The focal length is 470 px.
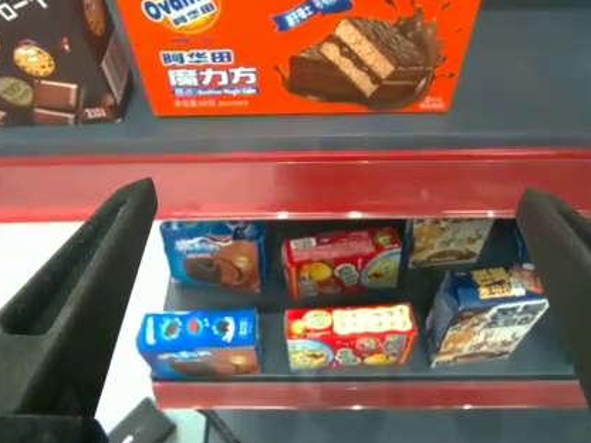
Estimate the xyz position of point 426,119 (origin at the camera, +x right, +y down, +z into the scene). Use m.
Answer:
(0.078, -0.060, 0.275)

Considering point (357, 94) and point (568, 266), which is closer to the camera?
point (568, 266)

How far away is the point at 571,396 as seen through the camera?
589 millimetres

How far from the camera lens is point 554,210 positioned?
11.1 centimetres

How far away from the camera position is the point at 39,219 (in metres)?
0.28

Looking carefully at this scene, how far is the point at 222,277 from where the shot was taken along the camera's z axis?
2.070ft

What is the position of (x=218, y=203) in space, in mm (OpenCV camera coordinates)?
(-45, -11, 276)

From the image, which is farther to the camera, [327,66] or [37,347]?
[327,66]

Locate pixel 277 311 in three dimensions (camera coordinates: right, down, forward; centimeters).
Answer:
(-2.3, 12.1, 63.2)

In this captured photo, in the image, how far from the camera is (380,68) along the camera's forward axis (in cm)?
25.2

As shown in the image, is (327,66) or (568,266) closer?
(568,266)

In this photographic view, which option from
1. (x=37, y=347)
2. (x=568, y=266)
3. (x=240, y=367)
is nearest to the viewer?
(x=37, y=347)

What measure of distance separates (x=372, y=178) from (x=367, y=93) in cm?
4.8

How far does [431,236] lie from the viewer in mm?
604

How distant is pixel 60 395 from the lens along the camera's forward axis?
0.08 metres

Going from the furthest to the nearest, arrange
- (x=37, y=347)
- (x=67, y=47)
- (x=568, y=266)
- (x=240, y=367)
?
1. (x=240, y=367)
2. (x=67, y=47)
3. (x=568, y=266)
4. (x=37, y=347)

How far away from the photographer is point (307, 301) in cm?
64.4

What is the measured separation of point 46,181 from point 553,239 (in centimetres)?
26.2

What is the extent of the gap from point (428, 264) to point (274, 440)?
0.50 meters

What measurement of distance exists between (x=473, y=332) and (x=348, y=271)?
16.8 cm

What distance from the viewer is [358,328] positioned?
534 millimetres

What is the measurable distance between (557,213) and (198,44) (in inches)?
7.59

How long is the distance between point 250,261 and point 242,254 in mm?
18
